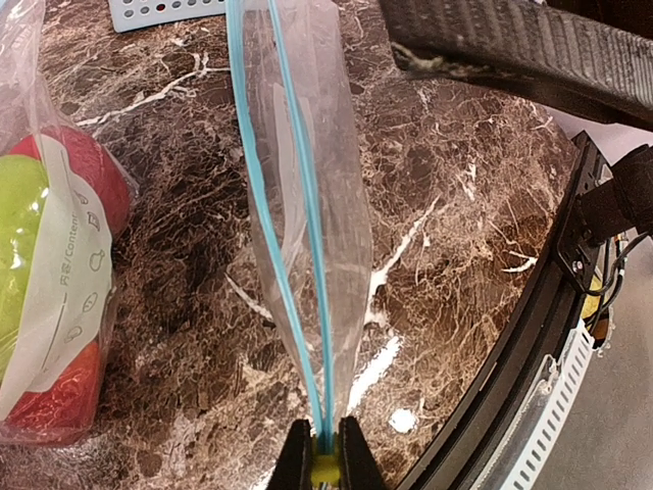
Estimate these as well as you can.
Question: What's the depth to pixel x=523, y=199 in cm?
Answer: 32.1 centimetres.

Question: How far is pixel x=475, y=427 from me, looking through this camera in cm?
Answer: 22.3 centimetres.

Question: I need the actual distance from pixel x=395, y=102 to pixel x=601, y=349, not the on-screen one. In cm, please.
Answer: 35.2 centimetres.

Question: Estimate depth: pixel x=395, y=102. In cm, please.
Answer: 30.8 centimetres.

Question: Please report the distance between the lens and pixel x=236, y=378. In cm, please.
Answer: 19.2 centimetres.

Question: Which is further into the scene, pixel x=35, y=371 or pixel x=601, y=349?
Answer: Pixel x=601, y=349.

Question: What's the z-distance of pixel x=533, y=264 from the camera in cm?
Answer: 29.4 centimetres.

